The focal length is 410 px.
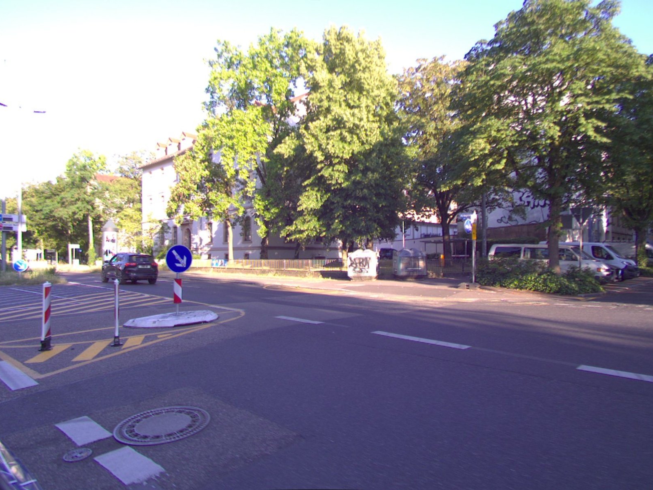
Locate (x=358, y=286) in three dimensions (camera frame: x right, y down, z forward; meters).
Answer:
(1.66, 2.10, 21.54)

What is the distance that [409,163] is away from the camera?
85.2 feet

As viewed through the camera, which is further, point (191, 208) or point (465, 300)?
point (191, 208)

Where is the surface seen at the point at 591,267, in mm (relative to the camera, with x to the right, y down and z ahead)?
(10655, 883, 16603)

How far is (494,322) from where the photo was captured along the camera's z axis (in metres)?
9.31

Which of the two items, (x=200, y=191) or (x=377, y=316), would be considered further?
(x=200, y=191)

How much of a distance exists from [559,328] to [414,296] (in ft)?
27.2

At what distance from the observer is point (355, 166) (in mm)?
24486

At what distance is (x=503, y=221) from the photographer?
136 feet

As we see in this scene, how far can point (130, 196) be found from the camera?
5713 centimetres

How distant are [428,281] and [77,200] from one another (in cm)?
3992

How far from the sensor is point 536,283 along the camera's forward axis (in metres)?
16.1

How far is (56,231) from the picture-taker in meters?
52.8

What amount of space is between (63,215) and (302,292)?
35.7 meters

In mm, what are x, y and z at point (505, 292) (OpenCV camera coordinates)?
(7340, 1870, 16835)

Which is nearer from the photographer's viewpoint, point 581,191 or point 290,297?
point 290,297

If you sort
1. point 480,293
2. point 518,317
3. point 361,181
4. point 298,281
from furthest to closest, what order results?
point 298,281 → point 361,181 → point 480,293 → point 518,317

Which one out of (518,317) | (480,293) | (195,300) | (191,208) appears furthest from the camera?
(191,208)

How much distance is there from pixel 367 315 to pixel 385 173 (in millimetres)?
15469

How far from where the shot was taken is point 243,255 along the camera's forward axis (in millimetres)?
41077

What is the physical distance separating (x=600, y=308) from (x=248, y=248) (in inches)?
1282

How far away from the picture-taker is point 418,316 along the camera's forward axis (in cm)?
1078

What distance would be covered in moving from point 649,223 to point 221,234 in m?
36.9
